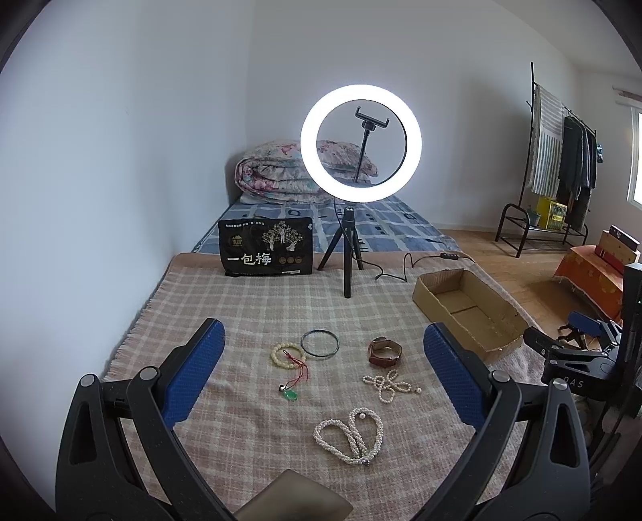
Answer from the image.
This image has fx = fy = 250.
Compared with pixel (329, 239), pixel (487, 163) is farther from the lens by 0.8 m.
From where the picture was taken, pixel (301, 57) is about 1.3 m away.
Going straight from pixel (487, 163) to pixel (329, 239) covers 1.8 m.
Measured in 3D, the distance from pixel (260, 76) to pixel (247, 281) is 1.5 m.
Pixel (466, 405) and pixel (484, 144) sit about 2.3 m from each other.
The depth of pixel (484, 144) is 1.6 m.
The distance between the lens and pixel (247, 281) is 0.6 m.
